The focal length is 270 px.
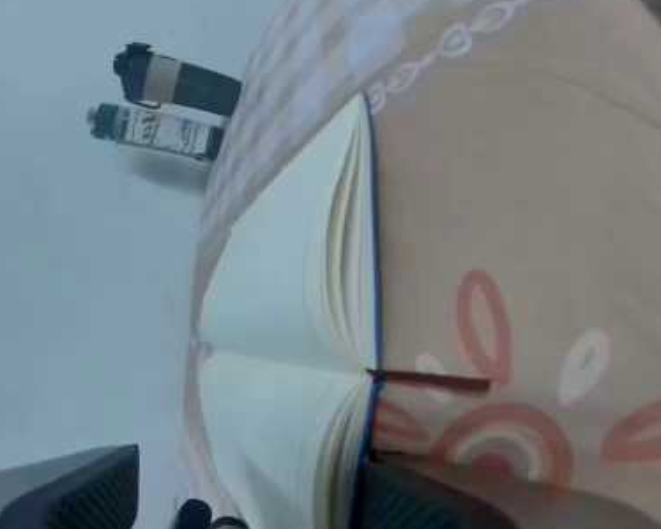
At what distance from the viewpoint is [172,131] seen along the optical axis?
44.0cm

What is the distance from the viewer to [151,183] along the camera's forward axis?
49.5 cm

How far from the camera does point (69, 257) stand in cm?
36.3

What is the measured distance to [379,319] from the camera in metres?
0.11

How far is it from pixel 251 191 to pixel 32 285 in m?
0.48

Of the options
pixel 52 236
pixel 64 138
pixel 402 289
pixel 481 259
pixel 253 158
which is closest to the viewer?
pixel 481 259

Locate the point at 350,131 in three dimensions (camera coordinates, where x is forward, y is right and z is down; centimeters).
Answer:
(14.0, 1.3, -6.8)

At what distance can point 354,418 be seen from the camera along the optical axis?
0.10m

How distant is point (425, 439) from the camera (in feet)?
0.26

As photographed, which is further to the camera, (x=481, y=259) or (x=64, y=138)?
(x=64, y=138)

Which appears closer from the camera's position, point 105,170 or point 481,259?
point 481,259

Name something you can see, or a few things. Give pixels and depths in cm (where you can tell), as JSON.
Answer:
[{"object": "notebook", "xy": [290, 315]}, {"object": "red ribbon", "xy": [437, 381], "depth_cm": 8.3}]

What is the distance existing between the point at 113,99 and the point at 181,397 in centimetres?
72.8

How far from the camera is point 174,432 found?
1.357 feet

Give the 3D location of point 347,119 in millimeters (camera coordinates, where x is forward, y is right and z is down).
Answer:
(148, 12, -80)

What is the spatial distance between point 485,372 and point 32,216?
2.259 ft

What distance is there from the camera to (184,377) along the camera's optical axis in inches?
17.87

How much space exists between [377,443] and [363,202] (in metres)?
0.10
